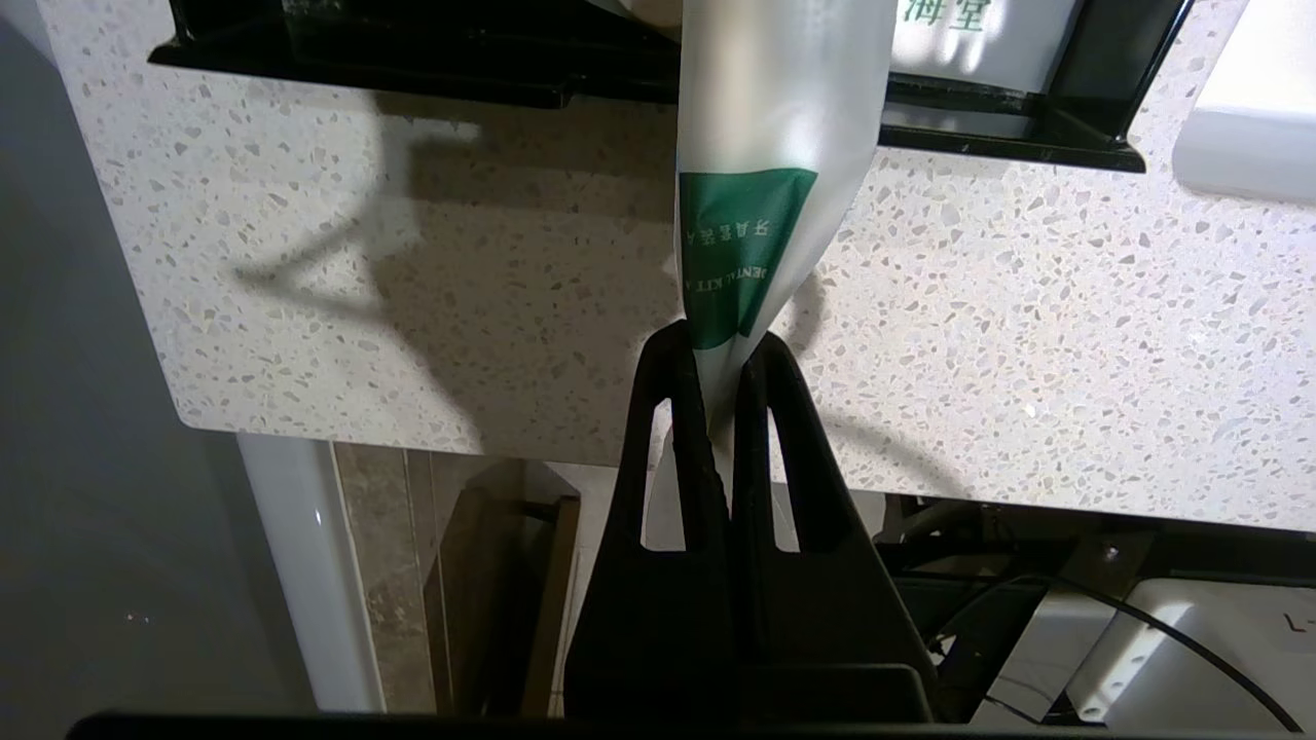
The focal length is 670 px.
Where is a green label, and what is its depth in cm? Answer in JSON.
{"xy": [742, 207], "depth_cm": 12.0}
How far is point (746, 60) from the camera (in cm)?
11.0
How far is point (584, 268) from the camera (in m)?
0.216
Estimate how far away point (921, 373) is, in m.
0.236
